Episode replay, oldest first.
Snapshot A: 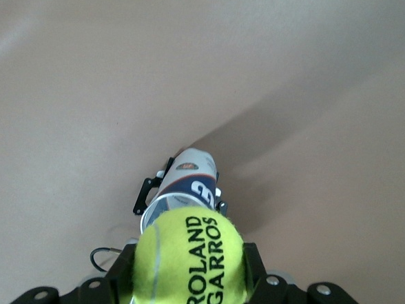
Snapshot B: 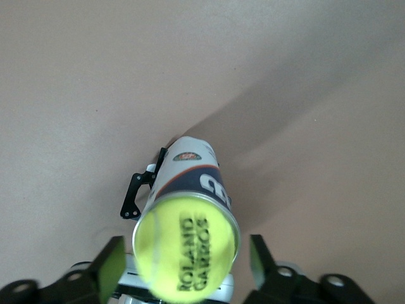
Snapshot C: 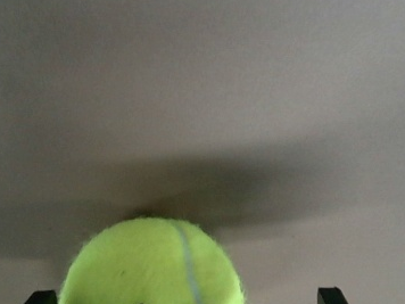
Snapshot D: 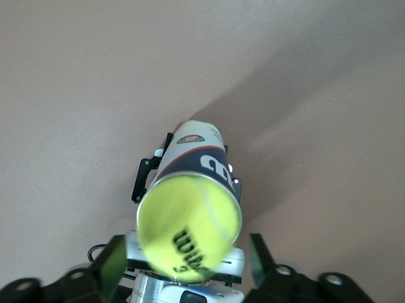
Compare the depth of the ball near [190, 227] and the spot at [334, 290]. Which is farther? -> the ball near [190, 227]
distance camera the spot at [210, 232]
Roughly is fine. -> 136 mm
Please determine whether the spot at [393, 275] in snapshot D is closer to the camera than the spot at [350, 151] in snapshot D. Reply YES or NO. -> NO
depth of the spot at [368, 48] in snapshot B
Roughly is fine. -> 329 mm
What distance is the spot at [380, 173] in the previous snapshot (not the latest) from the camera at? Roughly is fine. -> 181 mm
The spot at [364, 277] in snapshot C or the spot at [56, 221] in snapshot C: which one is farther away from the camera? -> the spot at [364, 277] in snapshot C
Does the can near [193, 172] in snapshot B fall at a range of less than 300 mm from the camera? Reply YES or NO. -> YES
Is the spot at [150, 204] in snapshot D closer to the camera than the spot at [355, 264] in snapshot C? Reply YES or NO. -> YES
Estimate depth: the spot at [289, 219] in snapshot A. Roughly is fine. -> 486 mm
